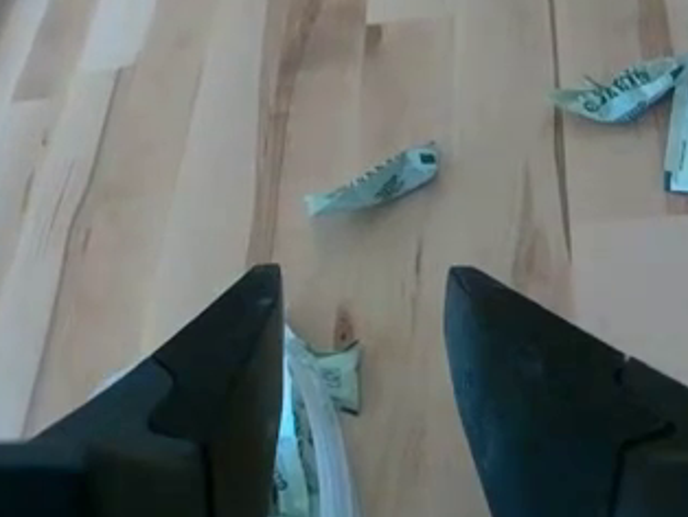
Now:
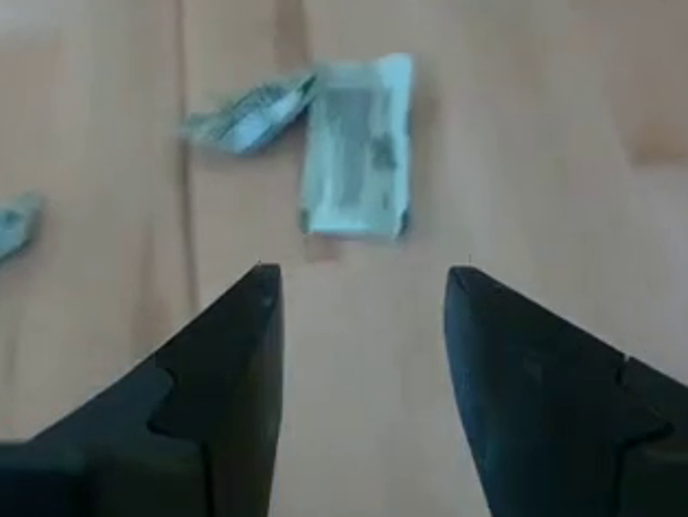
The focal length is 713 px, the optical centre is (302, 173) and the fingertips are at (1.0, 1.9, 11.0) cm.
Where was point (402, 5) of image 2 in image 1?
out of view
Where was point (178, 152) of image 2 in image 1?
[553, 118]
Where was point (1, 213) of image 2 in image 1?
[418, 154]
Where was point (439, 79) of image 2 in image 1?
out of view
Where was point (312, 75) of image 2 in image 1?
[680, 64]
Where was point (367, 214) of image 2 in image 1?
out of view
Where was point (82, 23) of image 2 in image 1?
[468, 14]
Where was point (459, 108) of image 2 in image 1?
out of view
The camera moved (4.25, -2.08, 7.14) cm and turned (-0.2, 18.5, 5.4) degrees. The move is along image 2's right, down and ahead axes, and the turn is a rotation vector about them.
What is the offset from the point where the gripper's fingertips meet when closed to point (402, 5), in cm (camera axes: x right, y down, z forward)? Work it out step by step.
Same point in image 1: out of view, so can't triangulate
Depth by eye ≈ 24.4 cm
Right of the camera = (x - centre x) * depth / focal length = (402 - 302) * 24.4 / 713 = 3.4 cm
Down from the camera = (y - centre y) * depth / focal length = (5 - 173) * 24.4 / 713 = -5.7 cm
Offset = (right, down, depth) - fingertips = (3.4, -5.7, 24.4) - (1.0, 1.9, 11.0) = (2.4, -7.6, 13.4) cm
Would the fingertips close on that exact spot? no
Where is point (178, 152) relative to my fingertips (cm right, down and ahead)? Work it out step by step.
Same point in image 1: (553, 118)
Lens distortion: small
Without the rotation = (553, 118) rotated by (0.2, -18.5, -5.4) degrees = (308, 107)
Disparity in x = 308 - 178 = 130 px
Pixels from centre = 308 - 302 = 6 px
Depth = (focal length * move right - pixels from centre * move ahead) / disparity = (713 * 4.25 - 6 * 7.14) / 130 = (3030.25 - 42.84) / 130 = 2987.41 / 130 = 23.0 cm
Right of the camera = (x - centre x) * depth / focal length = (178 - 302) * 23.0 / 713 = -4.0 cm
Down from the camera = (y - centre y) * depth / focal length = (152 - 173) * 23.0 / 713 = -0.7 cm
Offset = (right, down, depth) - fingertips = (-4.0, -0.7, 23.0) - (1.0, 1.9, 11.0) = (-5.0, -2.6, 12.0) cm
Would the fingertips close on that exact spot? no
